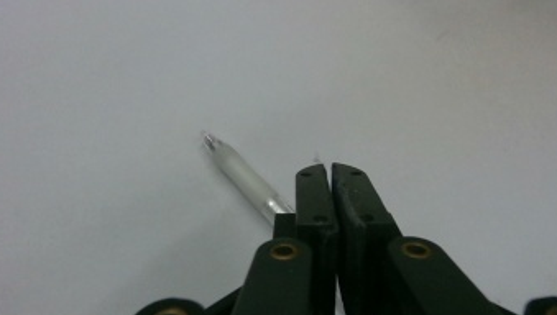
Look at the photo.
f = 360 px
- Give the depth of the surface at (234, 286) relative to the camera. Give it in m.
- 0.147 meters
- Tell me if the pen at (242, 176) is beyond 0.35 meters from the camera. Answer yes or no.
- No
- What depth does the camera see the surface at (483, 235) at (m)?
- 0.153 meters
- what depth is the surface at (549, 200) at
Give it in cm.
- 16.0 centimeters
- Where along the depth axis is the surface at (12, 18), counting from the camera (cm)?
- 25.0 centimeters
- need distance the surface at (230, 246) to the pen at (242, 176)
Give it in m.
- 0.035 meters
